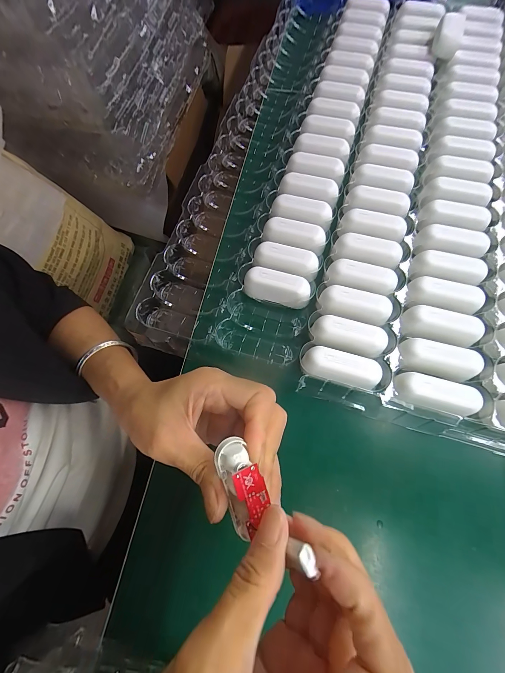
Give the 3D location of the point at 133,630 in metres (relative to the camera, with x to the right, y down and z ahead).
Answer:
(-0.086, 0.212, 0.204)

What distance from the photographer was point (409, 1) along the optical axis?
0.369 metres

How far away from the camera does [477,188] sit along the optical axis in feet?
0.925

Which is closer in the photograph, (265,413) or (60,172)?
(265,413)

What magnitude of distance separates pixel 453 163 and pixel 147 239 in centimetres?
87.9

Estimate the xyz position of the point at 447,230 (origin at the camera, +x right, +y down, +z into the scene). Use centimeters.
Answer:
(18.4, -10.0, 26.6)

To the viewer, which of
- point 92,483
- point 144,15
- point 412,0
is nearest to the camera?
point 92,483

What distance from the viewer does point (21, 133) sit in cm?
70.8

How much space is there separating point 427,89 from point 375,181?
0.521ft

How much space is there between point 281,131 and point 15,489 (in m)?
0.445

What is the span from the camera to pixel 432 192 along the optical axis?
284mm

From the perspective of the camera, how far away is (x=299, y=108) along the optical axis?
0.346 meters

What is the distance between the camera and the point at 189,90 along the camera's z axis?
0.791 m

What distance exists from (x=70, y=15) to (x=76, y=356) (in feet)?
1.951

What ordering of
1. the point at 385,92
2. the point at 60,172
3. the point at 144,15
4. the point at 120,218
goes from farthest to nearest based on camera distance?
1. the point at 120,218
2. the point at 60,172
3. the point at 144,15
4. the point at 385,92

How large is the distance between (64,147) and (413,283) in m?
0.896

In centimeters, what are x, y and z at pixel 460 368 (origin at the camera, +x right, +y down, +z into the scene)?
(16.5, 2.5, 22.3)

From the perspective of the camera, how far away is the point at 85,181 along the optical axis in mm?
803

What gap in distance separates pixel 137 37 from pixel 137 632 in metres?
0.911

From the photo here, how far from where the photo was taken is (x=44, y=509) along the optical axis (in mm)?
255

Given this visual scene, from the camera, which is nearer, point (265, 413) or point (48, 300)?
point (265, 413)

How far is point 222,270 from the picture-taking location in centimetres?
29.2
